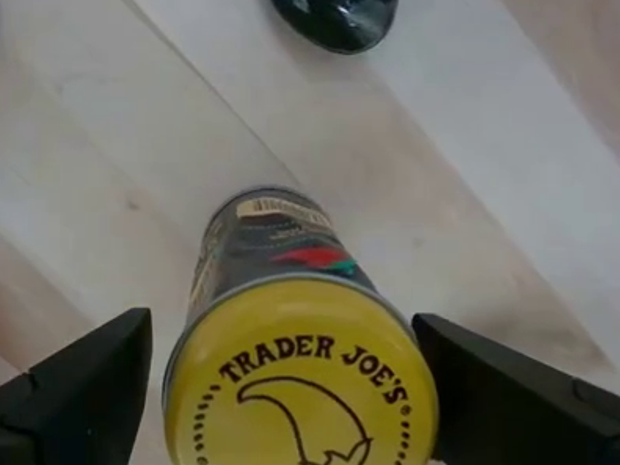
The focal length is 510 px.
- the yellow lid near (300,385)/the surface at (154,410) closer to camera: yellow lid near (300,385)
